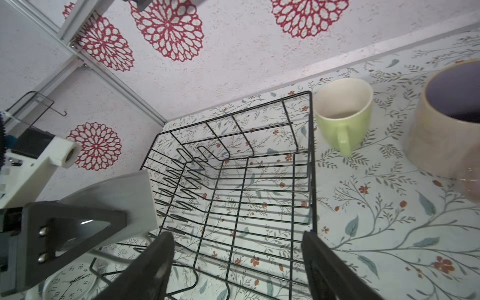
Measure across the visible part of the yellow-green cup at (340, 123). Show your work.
True size ≈ 12.1 cm
Edges: (339, 151), (344, 78)
Size in the image = √((344 − 339)² + (151 − 78)²) = 73 px
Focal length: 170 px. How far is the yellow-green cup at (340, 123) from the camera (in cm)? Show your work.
Depth = focal length × true size / size in the image = 170 × 12.1 / 73 = 28.2 cm
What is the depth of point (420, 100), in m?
0.201
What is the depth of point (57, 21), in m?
0.537
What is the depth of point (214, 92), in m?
0.648
